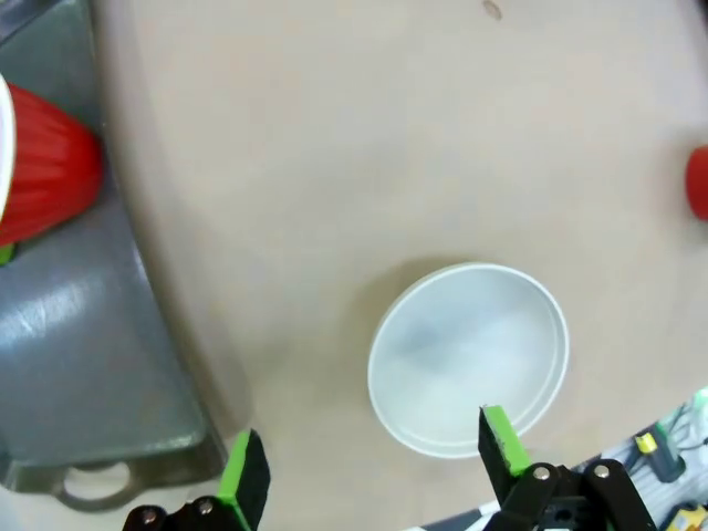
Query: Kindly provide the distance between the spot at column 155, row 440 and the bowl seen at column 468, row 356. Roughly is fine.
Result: The distance is about 208 mm.
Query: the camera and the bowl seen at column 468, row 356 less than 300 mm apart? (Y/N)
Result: Y
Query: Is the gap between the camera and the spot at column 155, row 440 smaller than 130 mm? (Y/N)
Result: N
